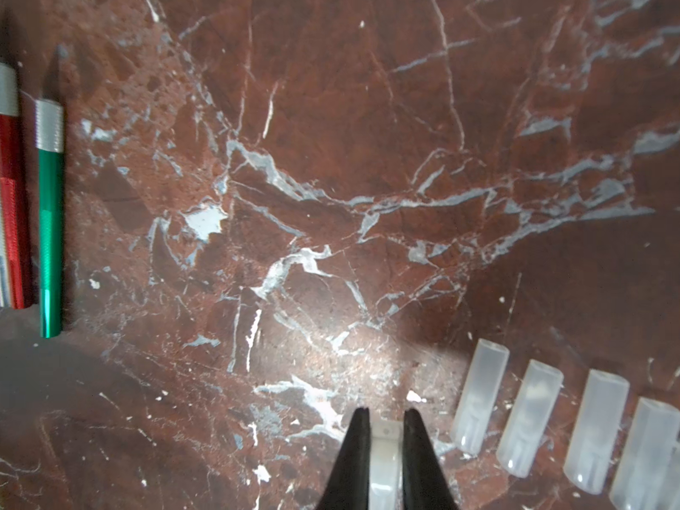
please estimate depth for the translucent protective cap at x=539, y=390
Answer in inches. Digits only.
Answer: 4.3
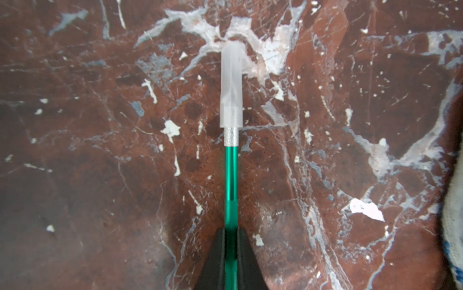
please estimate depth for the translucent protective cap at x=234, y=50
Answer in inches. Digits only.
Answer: 3.6
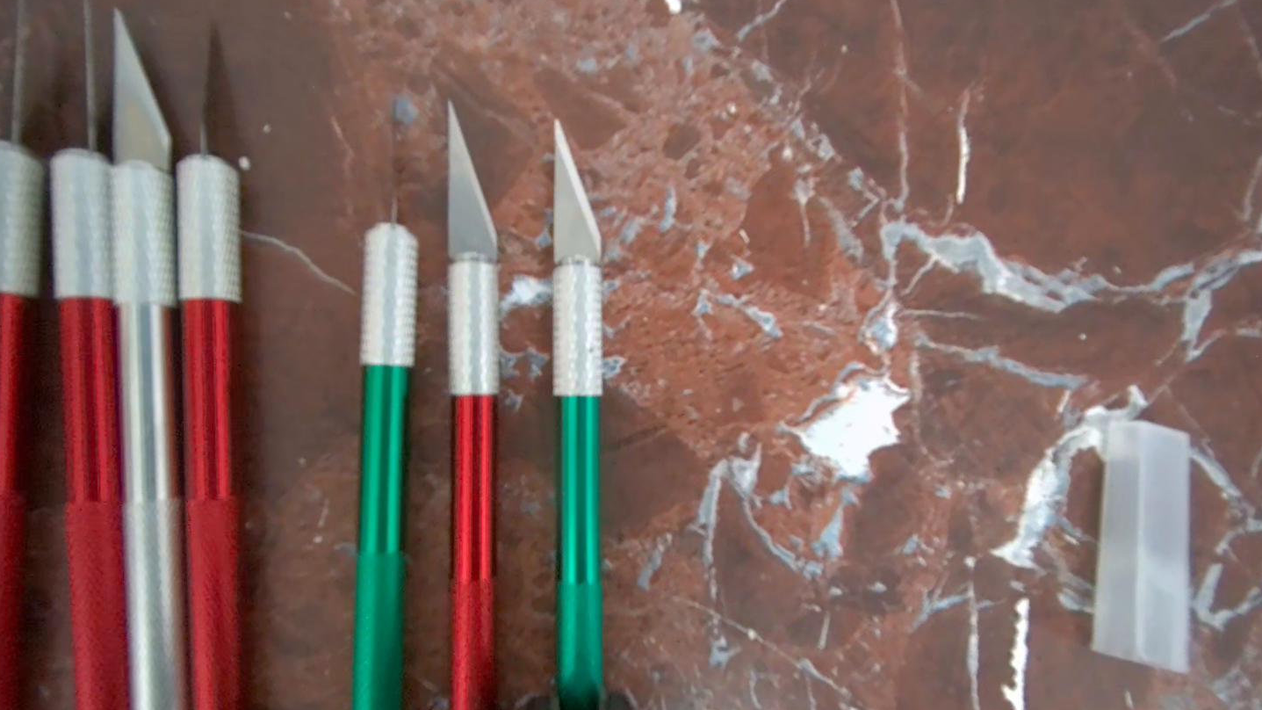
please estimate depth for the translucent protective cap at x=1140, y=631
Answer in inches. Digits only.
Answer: 4.2
